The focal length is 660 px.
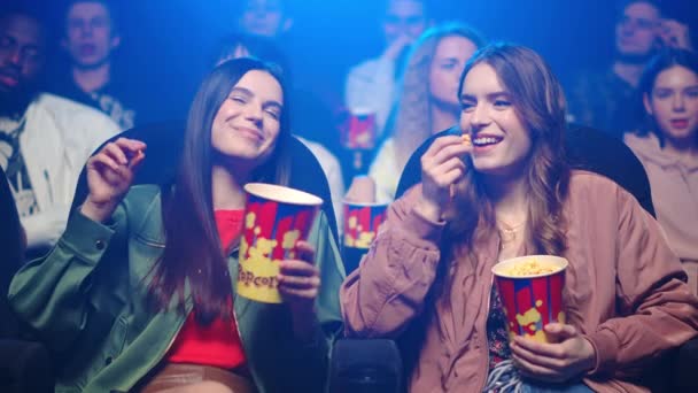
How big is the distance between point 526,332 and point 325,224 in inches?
28.9

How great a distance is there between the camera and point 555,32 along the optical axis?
5059mm

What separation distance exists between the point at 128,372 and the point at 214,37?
3.67 metres

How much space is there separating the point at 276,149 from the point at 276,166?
0.05 meters

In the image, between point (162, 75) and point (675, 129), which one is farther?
point (162, 75)

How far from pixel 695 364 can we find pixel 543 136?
0.73 m

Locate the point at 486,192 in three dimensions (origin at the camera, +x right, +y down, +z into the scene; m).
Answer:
(0.42, -0.01, 2.02)

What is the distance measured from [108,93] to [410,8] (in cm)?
222

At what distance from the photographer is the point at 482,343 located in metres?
1.78

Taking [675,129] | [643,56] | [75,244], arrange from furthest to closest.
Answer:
[643,56] → [675,129] → [75,244]

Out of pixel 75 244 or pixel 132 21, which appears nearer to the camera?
pixel 75 244

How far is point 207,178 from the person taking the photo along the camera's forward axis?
1.98 metres

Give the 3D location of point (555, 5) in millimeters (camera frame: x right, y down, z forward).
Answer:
(1565, -1451, 5004)

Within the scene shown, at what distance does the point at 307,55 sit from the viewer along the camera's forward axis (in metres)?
5.11

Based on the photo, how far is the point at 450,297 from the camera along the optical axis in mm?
1874

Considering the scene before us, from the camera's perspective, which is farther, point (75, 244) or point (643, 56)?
point (643, 56)

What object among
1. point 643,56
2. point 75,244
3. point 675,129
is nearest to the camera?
point 75,244

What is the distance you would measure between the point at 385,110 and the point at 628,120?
1.66 metres

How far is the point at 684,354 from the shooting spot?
1646mm

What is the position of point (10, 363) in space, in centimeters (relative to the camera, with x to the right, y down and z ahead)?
(-77, 38, 150)

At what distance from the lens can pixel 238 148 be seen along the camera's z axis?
1939 millimetres

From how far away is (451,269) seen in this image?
1902 millimetres

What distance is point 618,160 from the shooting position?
81.4 inches
